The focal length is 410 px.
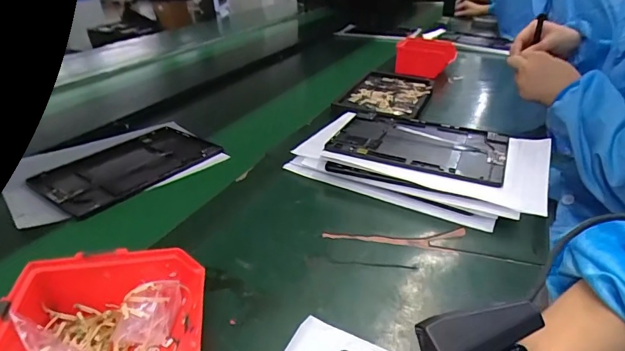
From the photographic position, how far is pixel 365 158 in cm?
55.0

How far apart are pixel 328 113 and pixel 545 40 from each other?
395mm

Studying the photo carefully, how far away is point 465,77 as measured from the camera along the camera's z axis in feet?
3.14

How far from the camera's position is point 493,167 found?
532mm

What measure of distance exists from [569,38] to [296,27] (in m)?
1.36

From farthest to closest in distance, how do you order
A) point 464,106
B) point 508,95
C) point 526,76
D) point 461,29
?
point 461,29, point 508,95, point 464,106, point 526,76

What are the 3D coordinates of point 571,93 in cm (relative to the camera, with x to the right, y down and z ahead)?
(38.3, -12.1, 60.4)

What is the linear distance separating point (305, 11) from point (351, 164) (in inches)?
54.63

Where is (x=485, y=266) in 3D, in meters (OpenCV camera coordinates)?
(0.179, 0.094, 0.422)

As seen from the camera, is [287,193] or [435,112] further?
[435,112]

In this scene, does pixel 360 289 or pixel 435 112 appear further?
pixel 435 112

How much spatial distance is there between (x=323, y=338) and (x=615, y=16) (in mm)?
741

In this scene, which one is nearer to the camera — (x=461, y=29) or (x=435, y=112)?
(x=435, y=112)

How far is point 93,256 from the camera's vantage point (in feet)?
1.07

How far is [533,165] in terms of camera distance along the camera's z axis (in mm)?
533

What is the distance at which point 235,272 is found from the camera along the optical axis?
16.03 inches

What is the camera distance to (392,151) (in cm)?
56.4

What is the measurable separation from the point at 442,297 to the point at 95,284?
0.31 meters

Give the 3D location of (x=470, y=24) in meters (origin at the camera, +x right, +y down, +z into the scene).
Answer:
(0.565, -0.542, 1.468)

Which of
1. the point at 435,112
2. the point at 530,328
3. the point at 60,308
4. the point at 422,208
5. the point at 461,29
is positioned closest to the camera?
the point at 530,328

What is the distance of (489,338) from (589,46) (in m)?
0.72

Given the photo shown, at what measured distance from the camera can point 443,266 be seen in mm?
422

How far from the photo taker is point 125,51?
1489mm
